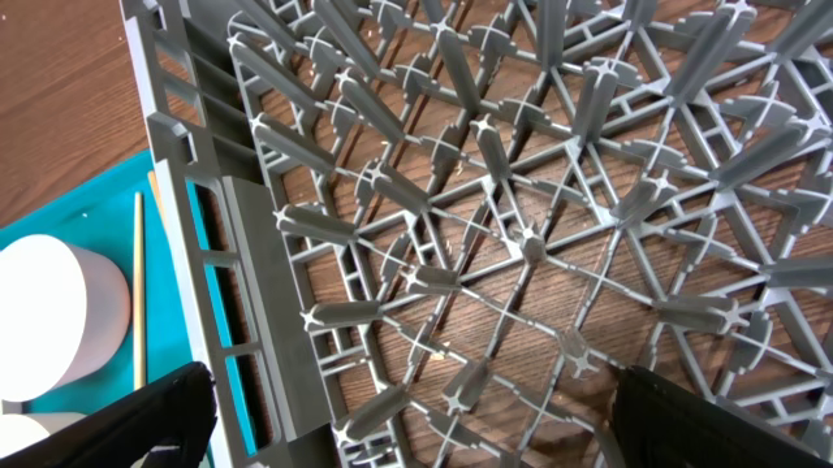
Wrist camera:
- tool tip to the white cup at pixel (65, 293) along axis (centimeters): 18.1
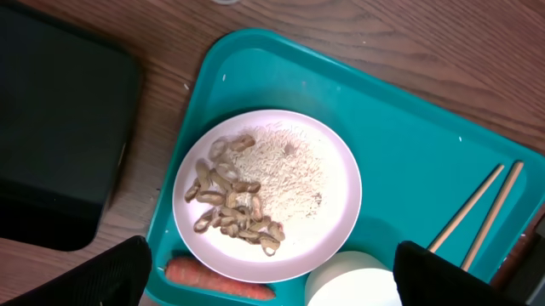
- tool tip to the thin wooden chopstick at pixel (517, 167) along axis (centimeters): 20.6
